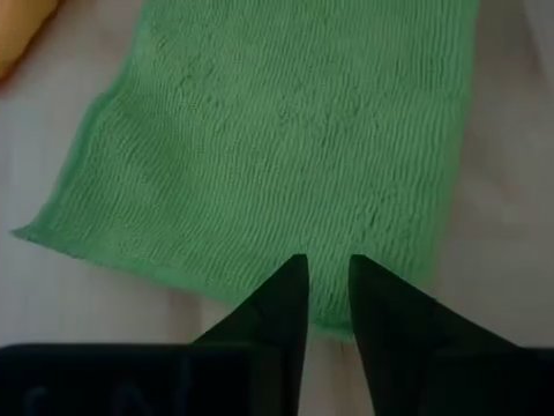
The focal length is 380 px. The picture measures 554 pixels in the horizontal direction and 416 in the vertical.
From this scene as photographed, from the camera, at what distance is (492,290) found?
0.127 metres

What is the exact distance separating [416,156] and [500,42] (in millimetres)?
65

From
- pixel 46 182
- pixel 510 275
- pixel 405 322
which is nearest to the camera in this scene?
pixel 405 322

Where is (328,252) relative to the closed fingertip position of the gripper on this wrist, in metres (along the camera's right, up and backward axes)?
(0.002, 0.004, -0.029)

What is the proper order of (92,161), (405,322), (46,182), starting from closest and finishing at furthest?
1. (405,322)
2. (92,161)
3. (46,182)

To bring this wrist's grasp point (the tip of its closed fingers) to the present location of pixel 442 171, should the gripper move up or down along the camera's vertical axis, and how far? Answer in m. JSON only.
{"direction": "up", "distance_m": 0.034}

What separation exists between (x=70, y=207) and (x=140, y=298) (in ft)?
0.158

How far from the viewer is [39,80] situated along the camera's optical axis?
0.664 ft

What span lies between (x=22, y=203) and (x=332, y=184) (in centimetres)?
15.0

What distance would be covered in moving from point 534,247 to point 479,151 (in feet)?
0.133

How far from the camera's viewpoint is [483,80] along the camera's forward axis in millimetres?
146

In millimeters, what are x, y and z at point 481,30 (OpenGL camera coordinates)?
(86, 75, -151)

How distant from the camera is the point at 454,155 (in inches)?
5.32

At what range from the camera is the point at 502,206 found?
5.22 inches

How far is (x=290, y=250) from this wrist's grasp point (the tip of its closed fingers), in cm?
3.5

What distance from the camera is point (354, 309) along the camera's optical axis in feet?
0.311

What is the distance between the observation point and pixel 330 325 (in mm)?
131

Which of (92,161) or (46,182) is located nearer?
(92,161)

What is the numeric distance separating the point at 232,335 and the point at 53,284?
14.4 cm

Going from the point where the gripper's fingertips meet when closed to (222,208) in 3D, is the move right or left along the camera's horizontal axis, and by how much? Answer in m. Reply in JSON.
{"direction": "left", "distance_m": 0.039}

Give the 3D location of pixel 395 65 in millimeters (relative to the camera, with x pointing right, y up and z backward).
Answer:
(47, 57, -146)

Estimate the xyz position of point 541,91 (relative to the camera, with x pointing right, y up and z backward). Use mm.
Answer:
(104, 46, -139)

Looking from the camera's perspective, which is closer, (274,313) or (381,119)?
(274,313)

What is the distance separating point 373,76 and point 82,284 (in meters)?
0.152

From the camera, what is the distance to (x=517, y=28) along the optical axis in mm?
148

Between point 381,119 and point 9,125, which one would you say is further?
point 9,125

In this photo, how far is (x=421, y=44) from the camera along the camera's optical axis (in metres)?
0.145
